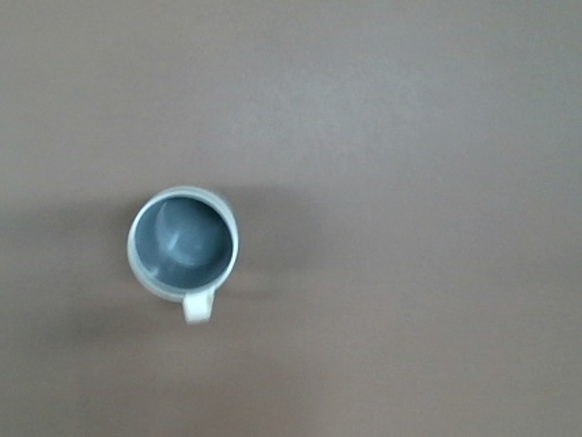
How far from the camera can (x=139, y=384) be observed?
0.500 metres

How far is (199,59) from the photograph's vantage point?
18.58 inches

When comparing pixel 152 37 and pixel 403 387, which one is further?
pixel 403 387

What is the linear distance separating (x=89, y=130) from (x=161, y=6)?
4.94 inches

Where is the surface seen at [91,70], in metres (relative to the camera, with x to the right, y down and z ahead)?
(-0.177, -0.131, 0.466)

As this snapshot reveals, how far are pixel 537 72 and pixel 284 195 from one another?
9.92 inches

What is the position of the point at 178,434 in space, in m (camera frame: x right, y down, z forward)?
(-0.113, 0.217, 0.508)

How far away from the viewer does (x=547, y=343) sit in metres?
0.526

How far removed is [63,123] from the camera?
1.538 feet

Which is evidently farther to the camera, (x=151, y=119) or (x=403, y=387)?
(x=403, y=387)

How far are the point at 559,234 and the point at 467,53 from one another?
0.627 ft

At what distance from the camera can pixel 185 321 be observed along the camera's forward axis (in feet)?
1.630

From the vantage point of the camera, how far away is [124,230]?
0.483 meters

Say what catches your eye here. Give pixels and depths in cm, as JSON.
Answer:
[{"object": "cup", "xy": [184, 245], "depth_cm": 48.3}]

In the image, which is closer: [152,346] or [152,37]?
[152,37]

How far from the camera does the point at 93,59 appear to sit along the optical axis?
1.525ft

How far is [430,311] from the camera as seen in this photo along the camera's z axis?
51.3 centimetres

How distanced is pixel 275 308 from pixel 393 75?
0.783 ft
